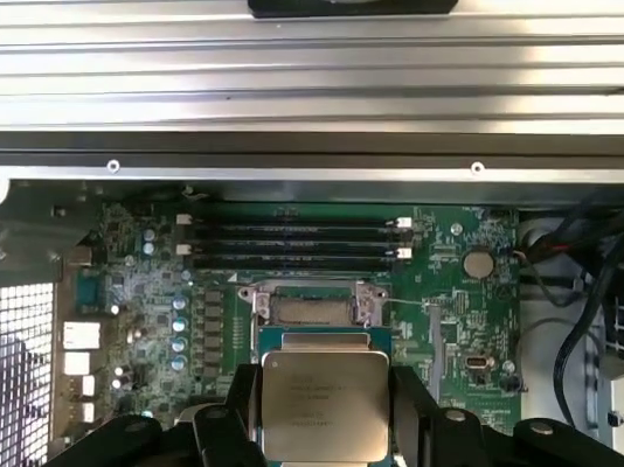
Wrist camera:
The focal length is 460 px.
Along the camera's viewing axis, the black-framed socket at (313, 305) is 31.8cm out.
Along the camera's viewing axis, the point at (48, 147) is 17.2cm out.
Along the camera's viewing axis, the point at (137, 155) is 17.3cm out.
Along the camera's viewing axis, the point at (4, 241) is 19.5cm out.
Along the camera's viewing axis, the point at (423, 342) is 32.3cm out.
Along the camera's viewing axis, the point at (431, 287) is 32.5cm out.
